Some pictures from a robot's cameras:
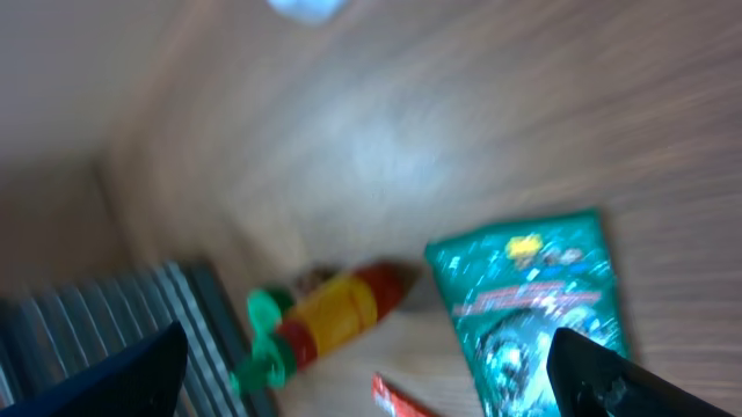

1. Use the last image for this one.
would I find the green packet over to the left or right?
right
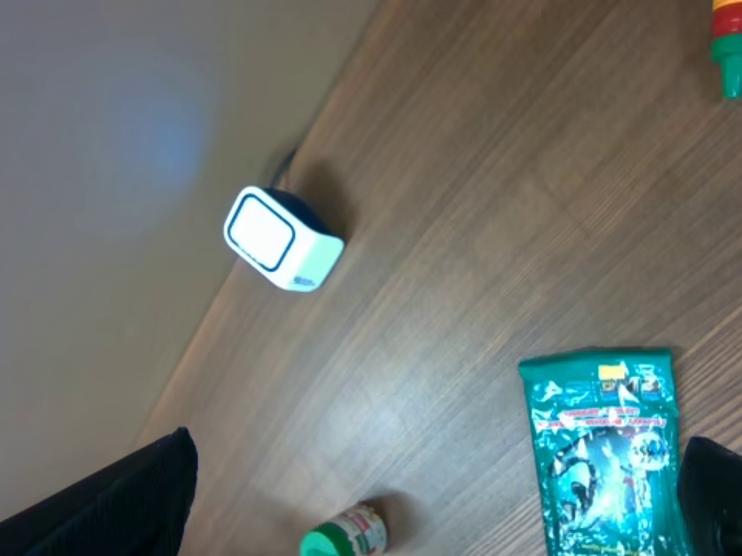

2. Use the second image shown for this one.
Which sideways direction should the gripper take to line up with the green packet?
right
